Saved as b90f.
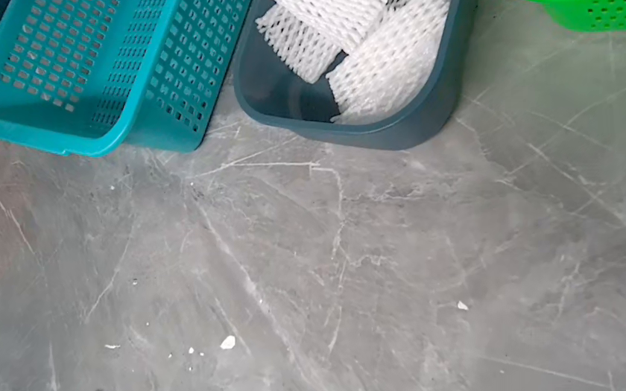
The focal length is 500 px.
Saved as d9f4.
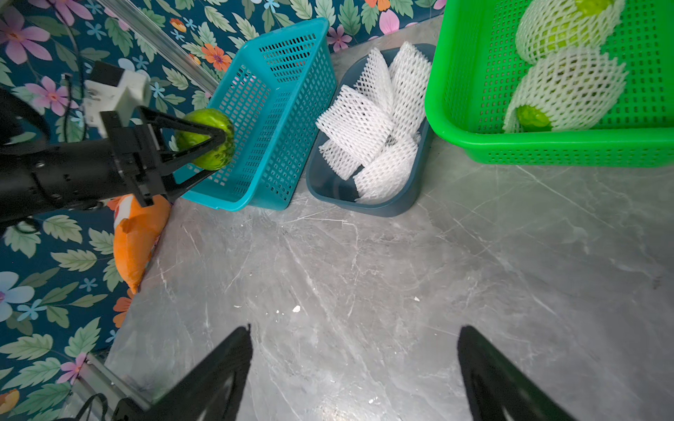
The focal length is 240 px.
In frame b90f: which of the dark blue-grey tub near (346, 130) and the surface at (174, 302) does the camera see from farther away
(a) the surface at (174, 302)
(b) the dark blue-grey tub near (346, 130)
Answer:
a
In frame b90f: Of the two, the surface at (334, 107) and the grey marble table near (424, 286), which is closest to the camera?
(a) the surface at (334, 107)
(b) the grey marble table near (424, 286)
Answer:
b
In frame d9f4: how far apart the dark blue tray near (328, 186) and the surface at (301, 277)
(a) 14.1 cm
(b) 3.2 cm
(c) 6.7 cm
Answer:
a
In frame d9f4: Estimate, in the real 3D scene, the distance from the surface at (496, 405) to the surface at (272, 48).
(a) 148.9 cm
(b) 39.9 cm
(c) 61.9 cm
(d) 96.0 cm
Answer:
c
